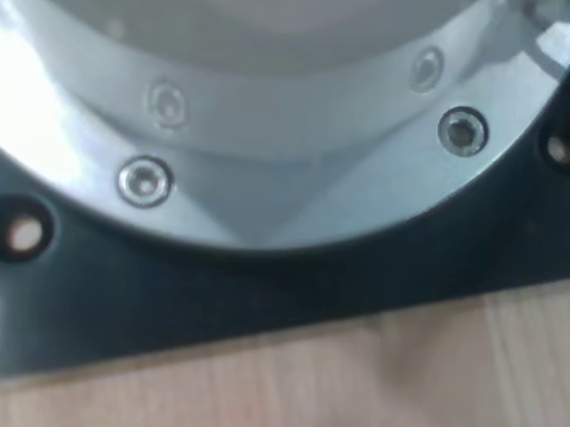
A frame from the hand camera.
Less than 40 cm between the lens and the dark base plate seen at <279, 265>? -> yep
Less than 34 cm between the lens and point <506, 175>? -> yep
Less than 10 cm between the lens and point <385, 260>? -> nope
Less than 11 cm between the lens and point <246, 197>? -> nope
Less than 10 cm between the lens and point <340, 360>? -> nope
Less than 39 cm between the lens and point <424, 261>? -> yep
